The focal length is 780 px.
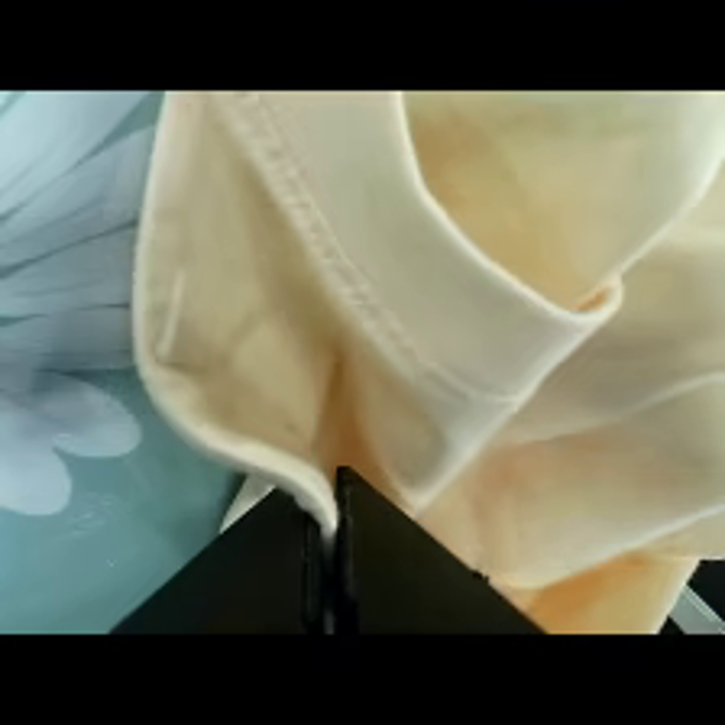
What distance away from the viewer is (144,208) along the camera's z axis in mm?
139

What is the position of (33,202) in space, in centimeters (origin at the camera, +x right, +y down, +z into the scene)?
(-4.9, -2.8, 12.7)

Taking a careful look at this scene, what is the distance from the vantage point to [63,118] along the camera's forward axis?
0.122 metres

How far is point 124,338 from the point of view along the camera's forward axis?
15.2cm

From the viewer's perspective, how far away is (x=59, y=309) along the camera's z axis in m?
0.140

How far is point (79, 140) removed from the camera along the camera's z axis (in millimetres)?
125

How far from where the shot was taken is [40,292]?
5.36 inches

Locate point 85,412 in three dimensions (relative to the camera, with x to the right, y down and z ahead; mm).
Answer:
(-51, 8, 156)

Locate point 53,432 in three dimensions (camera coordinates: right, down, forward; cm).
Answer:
(-5.6, 1.1, 15.4)

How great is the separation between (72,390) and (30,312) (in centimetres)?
2.0

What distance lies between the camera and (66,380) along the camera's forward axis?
0.149 m

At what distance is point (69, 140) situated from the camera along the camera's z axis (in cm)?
12.5

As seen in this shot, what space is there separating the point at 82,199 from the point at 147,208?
0.039 ft

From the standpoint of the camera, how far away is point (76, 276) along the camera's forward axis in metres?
0.139
